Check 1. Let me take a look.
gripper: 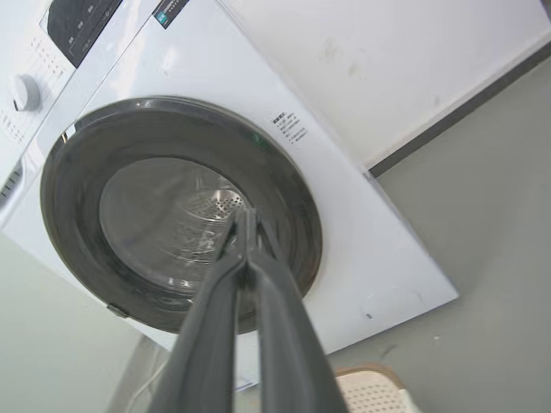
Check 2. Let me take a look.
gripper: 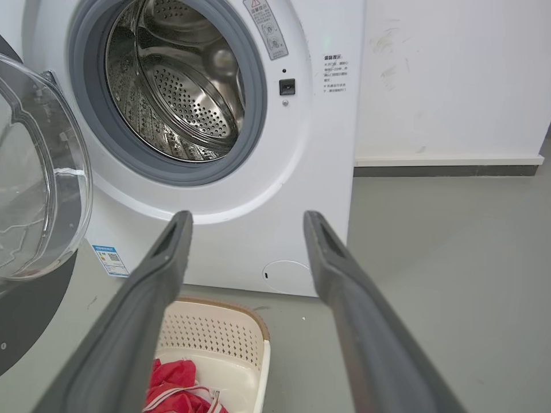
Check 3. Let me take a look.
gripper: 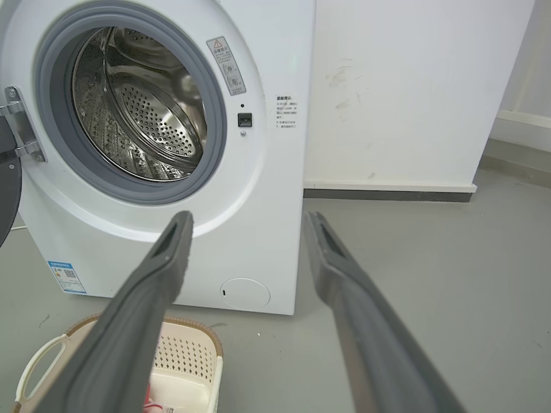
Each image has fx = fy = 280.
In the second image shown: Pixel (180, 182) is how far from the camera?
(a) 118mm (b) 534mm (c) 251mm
(b) 534mm
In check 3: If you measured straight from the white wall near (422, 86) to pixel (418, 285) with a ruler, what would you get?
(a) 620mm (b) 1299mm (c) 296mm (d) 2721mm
(a) 620mm
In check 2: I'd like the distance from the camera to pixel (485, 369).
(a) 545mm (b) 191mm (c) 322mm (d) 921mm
(a) 545mm
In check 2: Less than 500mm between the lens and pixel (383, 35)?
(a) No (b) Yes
(a) No
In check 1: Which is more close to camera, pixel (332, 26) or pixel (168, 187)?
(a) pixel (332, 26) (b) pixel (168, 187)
(b) pixel (168, 187)
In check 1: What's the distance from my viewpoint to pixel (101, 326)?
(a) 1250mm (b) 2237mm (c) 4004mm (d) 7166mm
(a) 1250mm
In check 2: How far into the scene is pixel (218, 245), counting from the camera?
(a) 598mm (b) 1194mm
(a) 598mm
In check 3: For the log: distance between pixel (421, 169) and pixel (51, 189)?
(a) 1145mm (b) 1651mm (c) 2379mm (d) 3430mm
(a) 1145mm
